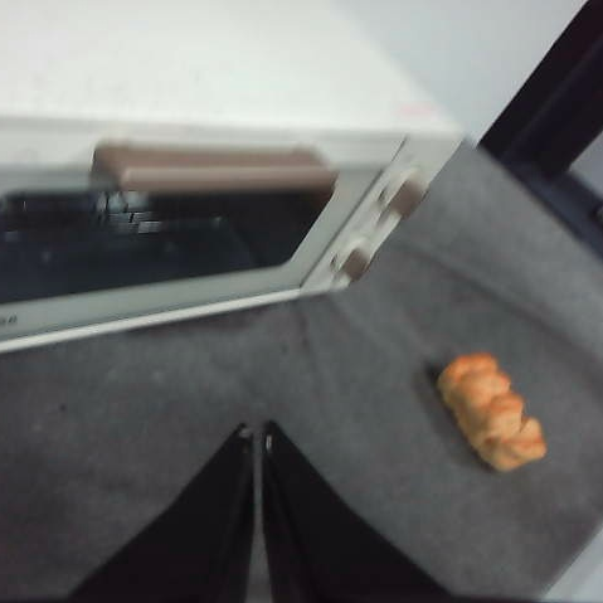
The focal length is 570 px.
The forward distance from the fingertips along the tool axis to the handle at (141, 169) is 153 mm.
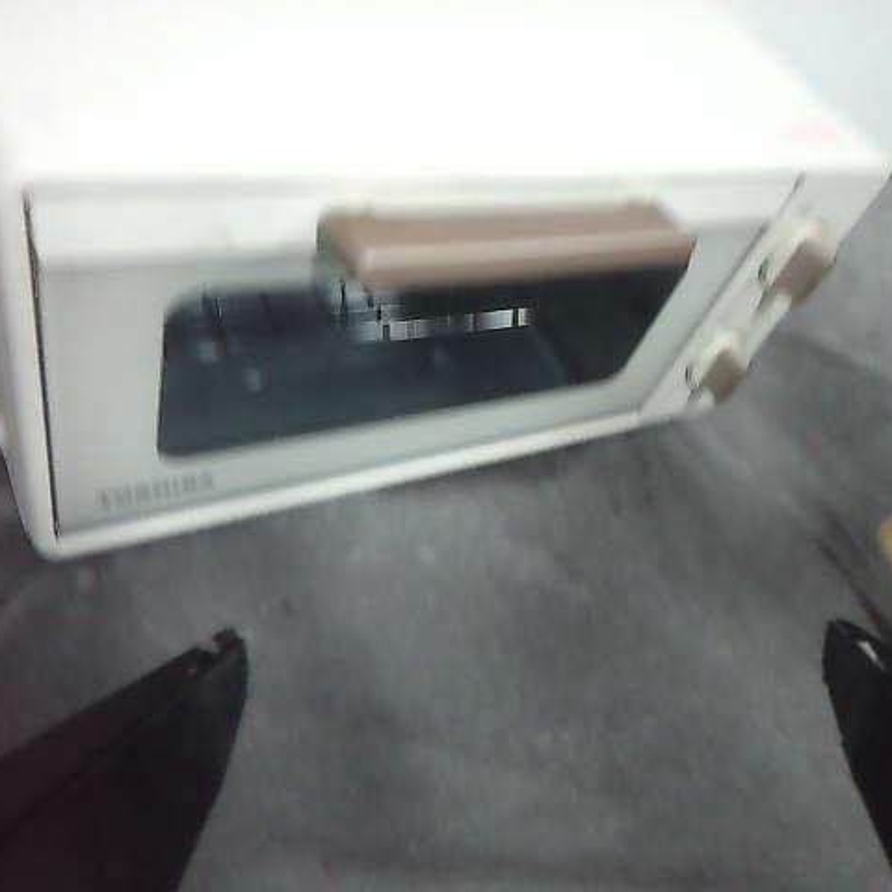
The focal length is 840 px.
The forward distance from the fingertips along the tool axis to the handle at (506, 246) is 158 mm.
